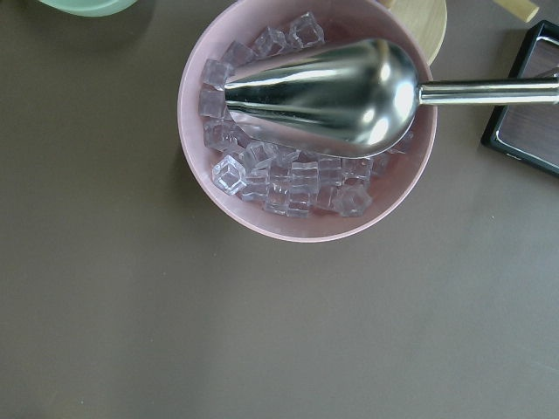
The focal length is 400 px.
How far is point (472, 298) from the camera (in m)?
0.416
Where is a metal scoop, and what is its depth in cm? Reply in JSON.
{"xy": [346, 100], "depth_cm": 30.0}
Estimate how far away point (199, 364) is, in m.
0.412
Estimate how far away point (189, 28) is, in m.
0.400
